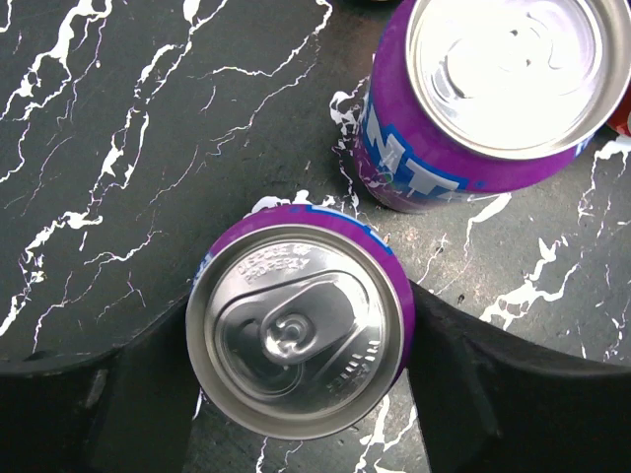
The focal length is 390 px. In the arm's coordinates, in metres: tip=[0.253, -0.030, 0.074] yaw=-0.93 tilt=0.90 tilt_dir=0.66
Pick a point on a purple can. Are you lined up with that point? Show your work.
Purple can: pixel (301, 307)
Where the gripper would land, going straight down: (303, 288)
Offset right in the picture ~ 0.002 m
Offset up in the picture ~ 0.000 m
Picture right, in the arm's axes = (cos(yaw), sin(yaw)) = (cos(-0.93), sin(-0.93)) = (0.598, -0.802)
Picture up, in the arm's axes = (-sin(yaw), cos(yaw)) = (0.802, 0.598)
Move = offset right * picture right + offset up * picture up = 0.002 * (0.598, -0.802) + 0.000 * (0.802, 0.598) = (0.001, -0.002) m
Target = tip + move = (0.253, -0.030) + (0.001, -0.002) = (0.254, -0.032) m
Length of the move = sqrt(0.001**2 + (-0.002)**2) = 0.002 m
Lined up (within 0.02 m)? 0.002 < 0.02, so yes
